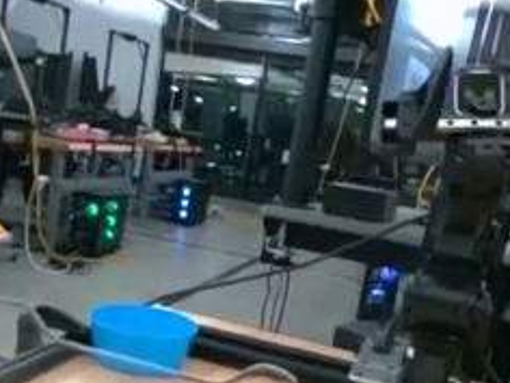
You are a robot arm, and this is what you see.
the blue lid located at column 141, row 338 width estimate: 0.104 m.
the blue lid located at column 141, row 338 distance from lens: 0.722 m.
